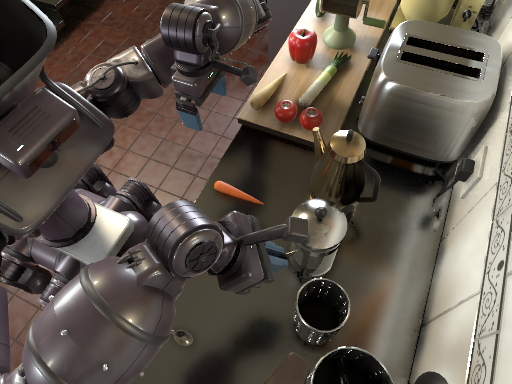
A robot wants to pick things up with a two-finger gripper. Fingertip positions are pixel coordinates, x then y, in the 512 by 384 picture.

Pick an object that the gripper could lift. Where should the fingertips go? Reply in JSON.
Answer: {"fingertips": [[219, 197], [242, 185]]}

